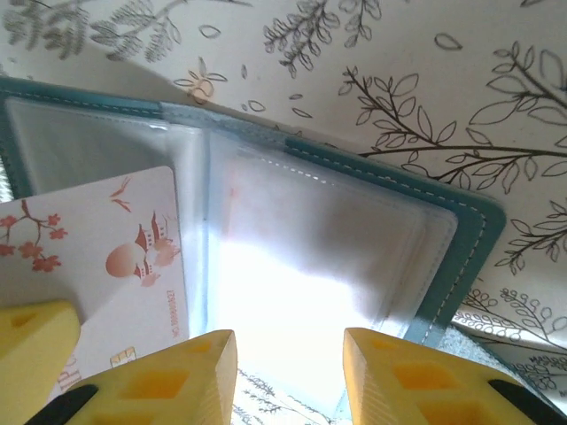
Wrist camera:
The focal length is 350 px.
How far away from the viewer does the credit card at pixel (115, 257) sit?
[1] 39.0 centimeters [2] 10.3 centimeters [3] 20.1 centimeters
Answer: 2
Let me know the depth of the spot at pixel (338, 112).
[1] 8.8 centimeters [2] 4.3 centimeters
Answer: 1
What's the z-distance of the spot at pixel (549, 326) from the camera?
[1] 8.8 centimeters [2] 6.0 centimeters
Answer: 1
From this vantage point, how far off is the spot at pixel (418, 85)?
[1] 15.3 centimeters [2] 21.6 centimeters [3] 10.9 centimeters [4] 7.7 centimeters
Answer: 4
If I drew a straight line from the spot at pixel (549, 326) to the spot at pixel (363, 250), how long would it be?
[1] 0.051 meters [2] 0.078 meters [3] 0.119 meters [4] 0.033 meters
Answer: 1
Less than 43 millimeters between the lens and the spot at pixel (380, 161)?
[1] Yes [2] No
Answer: 2
